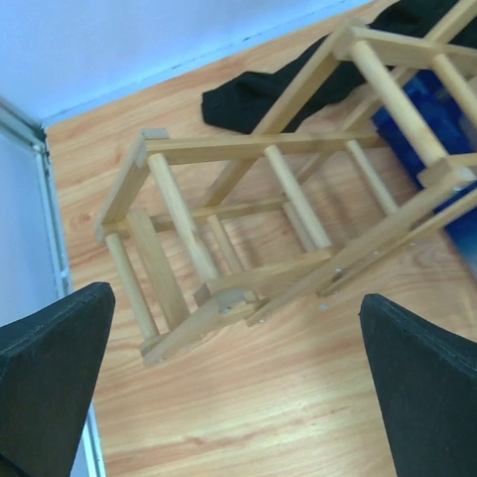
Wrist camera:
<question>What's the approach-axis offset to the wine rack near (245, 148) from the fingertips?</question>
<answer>Roughly 17.6 centimeters.</answer>
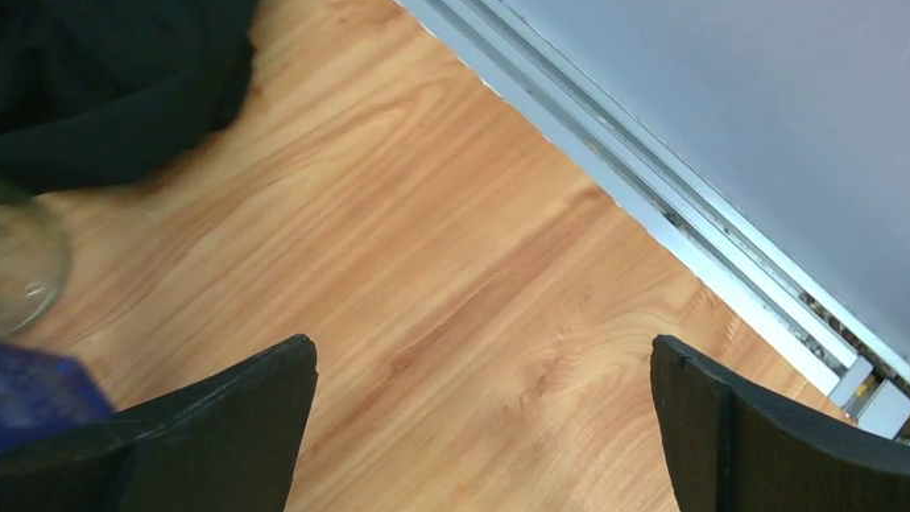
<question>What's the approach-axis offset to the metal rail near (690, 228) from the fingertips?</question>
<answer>Roughly 16.1 centimeters.</answer>
